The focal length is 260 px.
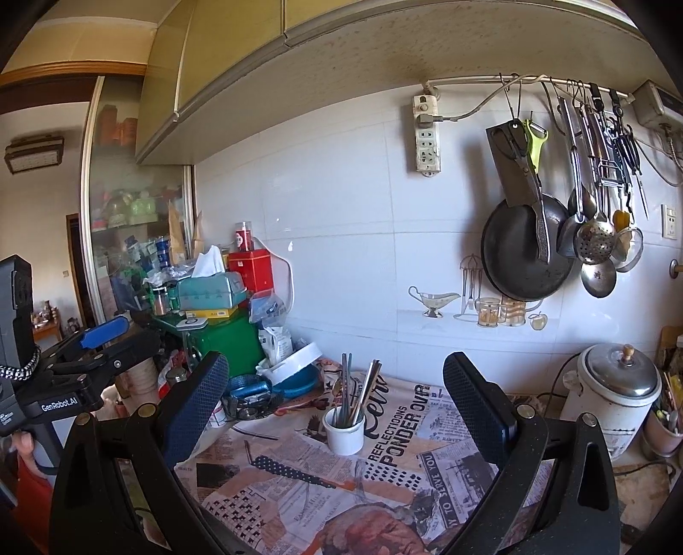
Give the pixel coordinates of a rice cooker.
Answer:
(614, 396)

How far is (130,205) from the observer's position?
0.810 meters

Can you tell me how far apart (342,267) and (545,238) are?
52.1 cm

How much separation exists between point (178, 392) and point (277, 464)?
55.4cm

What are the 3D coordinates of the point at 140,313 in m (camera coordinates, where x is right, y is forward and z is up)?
(-0.796, 0.862, -0.128)

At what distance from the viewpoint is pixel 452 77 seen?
42.5cm

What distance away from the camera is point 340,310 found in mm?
771

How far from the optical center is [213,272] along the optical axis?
765 mm

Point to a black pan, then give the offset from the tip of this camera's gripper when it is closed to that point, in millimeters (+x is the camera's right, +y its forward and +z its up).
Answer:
(527, 252), offset (383, 289, 95)

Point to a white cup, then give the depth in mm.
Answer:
(344,434), 483 mm

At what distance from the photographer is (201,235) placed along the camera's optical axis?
980 millimetres

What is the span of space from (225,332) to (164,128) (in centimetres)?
64.4

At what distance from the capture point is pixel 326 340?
0.825 meters

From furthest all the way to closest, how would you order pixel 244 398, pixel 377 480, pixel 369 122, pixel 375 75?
pixel 244 398 → pixel 369 122 → pixel 375 75 → pixel 377 480

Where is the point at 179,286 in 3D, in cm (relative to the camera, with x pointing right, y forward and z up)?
(-48.9, 73.4, -1.5)

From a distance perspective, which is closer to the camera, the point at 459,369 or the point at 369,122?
the point at 459,369

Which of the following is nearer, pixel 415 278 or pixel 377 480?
pixel 377 480

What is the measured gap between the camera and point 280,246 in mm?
831

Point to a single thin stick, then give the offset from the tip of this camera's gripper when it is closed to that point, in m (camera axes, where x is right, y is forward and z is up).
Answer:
(256, 433), offset (-0.204, 0.455, -0.357)

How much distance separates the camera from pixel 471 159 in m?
0.496

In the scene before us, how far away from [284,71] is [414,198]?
0.422 metres
